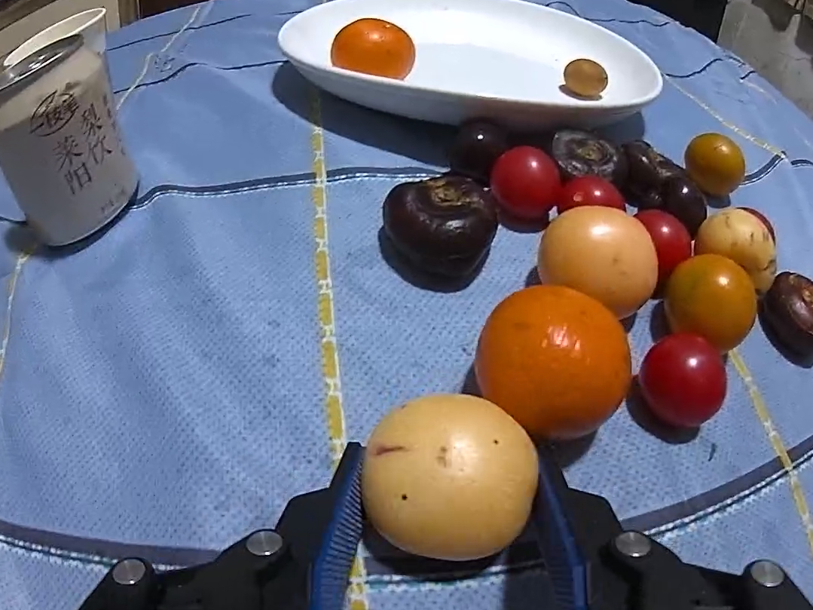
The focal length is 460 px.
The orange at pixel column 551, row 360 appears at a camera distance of 4.4 inches.
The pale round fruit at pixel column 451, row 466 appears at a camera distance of 3.7 inches.
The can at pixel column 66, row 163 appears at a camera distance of 5.3 inches.
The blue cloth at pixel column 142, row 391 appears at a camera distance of 5.2 inches.
